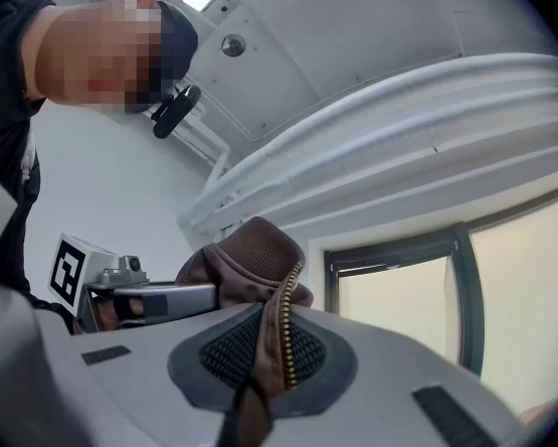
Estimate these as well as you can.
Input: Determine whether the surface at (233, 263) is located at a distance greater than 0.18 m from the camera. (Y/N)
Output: N
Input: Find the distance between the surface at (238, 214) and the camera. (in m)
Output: about 1.019 m
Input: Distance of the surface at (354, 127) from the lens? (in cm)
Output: about 50.9 cm
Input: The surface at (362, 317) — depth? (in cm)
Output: about 80.9 cm
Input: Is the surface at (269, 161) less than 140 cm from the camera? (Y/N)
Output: Y
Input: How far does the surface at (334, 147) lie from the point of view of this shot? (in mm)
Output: about 636 mm
